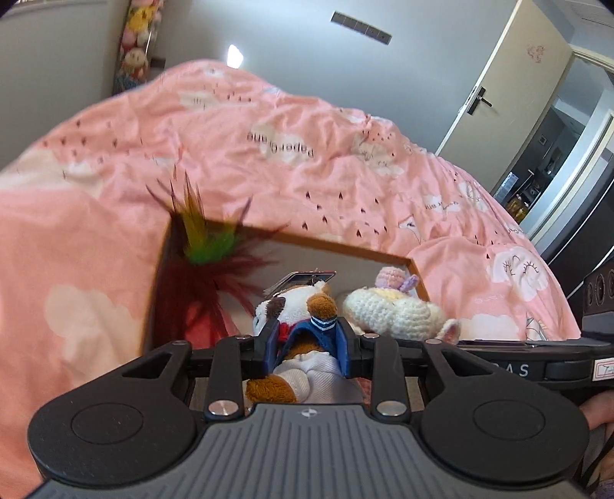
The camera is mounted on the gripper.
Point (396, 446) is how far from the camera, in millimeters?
47 mm
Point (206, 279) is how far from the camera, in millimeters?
263 mm
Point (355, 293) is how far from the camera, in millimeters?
201 mm
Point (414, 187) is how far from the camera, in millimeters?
844 mm
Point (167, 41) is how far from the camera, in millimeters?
1505 mm
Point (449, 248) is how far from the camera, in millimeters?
579 mm
